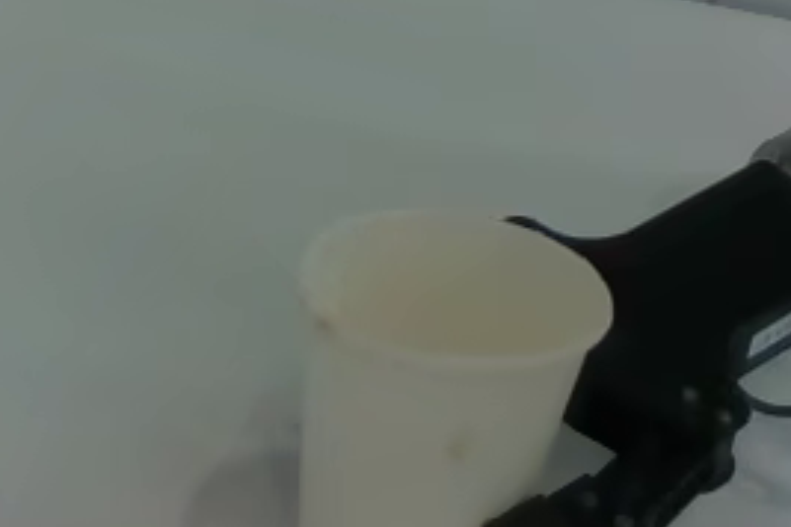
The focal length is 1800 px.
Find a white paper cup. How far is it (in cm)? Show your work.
Location: (460, 324)
Edges: (303, 415), (561, 415)
Apparent size = 561 − 303 = 258 px
True size ≈ 6.0 cm
Distance = focal length × true size ÷ apparent size = 1800 × 6.0 ÷ 258 = 41.9 cm
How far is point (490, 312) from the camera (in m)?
0.444
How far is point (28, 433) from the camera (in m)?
0.492
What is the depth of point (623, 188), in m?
0.689
